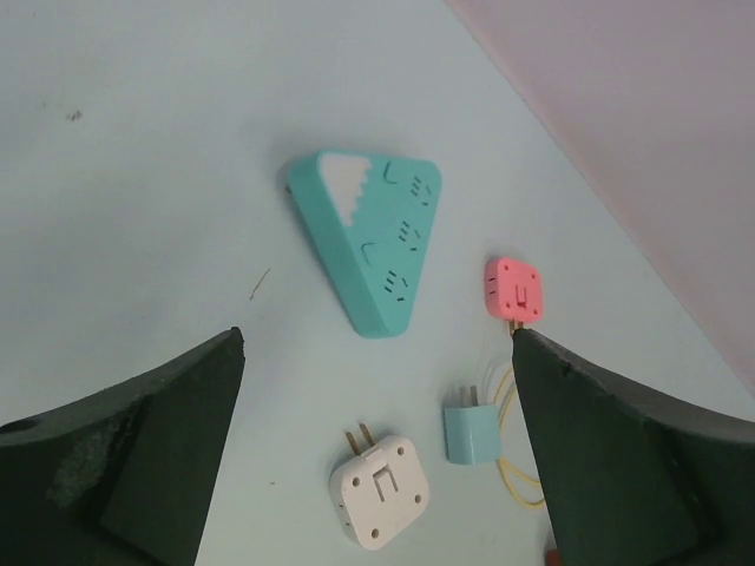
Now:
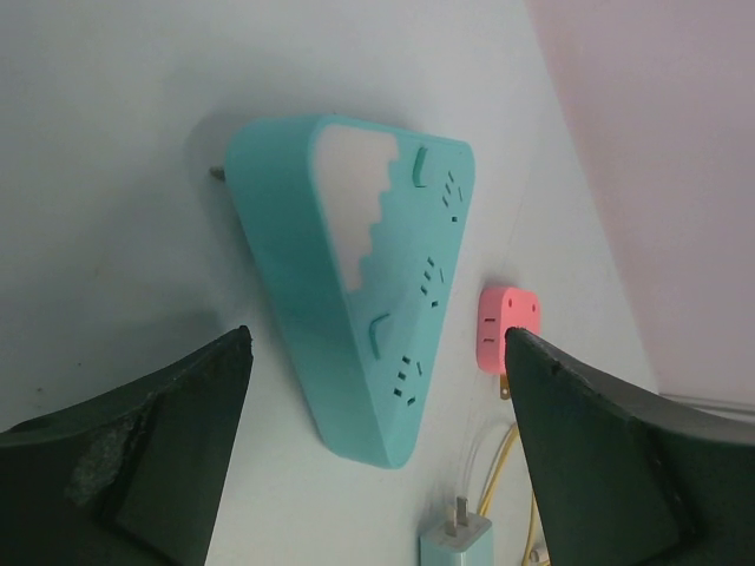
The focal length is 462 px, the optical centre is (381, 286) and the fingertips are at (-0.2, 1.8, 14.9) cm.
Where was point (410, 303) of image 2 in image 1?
[389, 241]
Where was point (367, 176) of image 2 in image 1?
[351, 176]
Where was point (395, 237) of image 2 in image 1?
[375, 206]
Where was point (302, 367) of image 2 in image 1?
[337, 281]
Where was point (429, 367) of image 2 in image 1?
[414, 284]
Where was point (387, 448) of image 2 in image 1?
[385, 321]
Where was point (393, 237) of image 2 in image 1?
[373, 205]
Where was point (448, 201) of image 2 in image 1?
[417, 192]
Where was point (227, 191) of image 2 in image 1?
[297, 198]
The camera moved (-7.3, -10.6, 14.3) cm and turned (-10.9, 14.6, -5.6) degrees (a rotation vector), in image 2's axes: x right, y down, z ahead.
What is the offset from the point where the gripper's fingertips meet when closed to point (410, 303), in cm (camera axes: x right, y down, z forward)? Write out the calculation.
Same point in image 1: (389, 241)
Lens distortion: small
Without the rotation = (389, 241) rotated by (10.9, -14.6, 5.6) degrees = (276, 142)
Shift in y = 142 - 303 = -161 px
Pixels from centre = 142 - 286 = -144 px
Depth = (focal length * move down - pixels from centre * move ahead) / shift = (462 * (-10.6) - (-144) * 14.3) / (-161) = (-4897.2 - (-2059.2)) / (-161) = -2838 / (-161) = 17.6 cm
Right of the camera = (x - centre x) * depth / focal length = (410 - 381) * 17.6 / 462 = 1.1 cm
Down from the camera = (y - centre y) * depth / focal length = (303 - 286) * 17.6 / 462 = 0.6 cm
From the fingertips = (right, down, depth) - fingertips = (1.1, 0.6, 17.6) - (-0.2, 1.8, 14.9) = (1.3, -1.2, 2.7) cm
Between the fingers? no
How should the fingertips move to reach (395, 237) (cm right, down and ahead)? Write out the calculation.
Same point in image 1: (375, 206)
Lens distortion: small
Without the rotation = (375, 206) rotated by (10.9, -14.6, 5.6) degrees = (264, 100)
Shift in y = 100 - 237 = -137 px
Pixels from centre = 100 - 286 = -186 px
Depth = (focal length * move down - pixels from centre * move ahead) / shift = (462 * (-10.6) - (-186) * 14.3) / (-137) = (-4897.2 - (-2659.8)) / (-137) = -2237.4 / (-137) = 16.3 cm
Right of the camera = (x - centre x) * depth / focal length = (395 - 381) * 16.3 / 462 = 0.5 cm
Down from the camera = (y - centre y) * depth / focal length = (237 - 286) * 16.3 / 462 = -1.7 cm
From the fingertips = (right, down, depth) - fingertips = (0.5, -1.7, 16.3) - (-0.2, 1.8, 14.9) = (0.7, -3.5, 1.4) cm
Between the fingers? no
